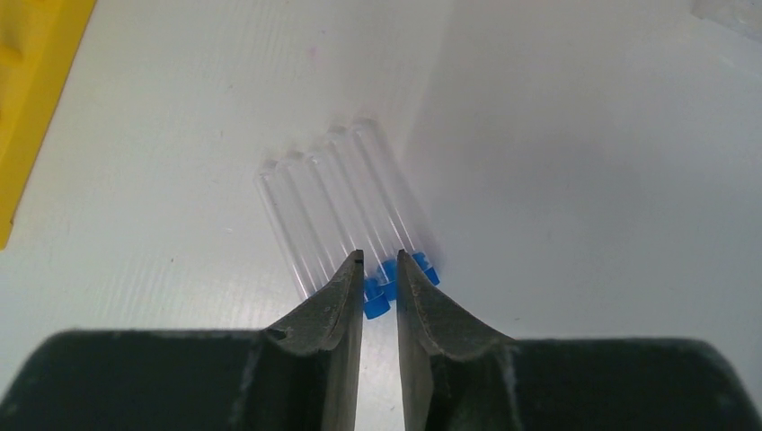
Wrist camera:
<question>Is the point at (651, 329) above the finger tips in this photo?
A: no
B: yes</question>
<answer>A</answer>
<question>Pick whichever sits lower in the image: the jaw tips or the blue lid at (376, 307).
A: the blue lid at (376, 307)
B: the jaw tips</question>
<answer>A</answer>
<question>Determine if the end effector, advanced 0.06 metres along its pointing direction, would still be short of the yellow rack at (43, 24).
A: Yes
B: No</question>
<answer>A</answer>
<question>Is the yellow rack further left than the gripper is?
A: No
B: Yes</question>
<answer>B</answer>
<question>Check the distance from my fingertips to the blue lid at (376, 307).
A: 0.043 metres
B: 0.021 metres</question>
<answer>A</answer>
